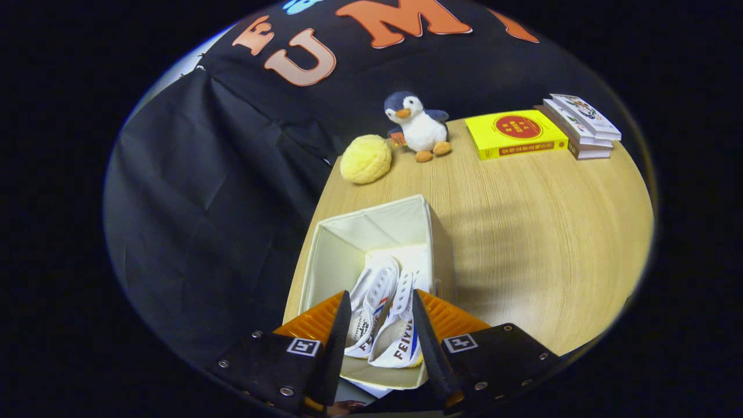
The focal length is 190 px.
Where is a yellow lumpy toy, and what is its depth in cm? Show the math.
Position in the image: (367, 155)
Endpoints: (341, 159), (391, 159)
Apparent size = 391 - 341 = 50 px
Physical size ≈ 14.2 cm
Depth = focal length * physical size / apparent size = 190 * 14.2 / 50 = 54.0 cm
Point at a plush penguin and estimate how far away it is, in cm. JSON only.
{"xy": [424, 129], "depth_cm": 43.6}
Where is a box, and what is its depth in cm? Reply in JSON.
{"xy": [396, 228], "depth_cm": 31.7}
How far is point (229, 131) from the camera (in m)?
0.629
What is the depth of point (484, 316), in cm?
23.7
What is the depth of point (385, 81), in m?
0.519
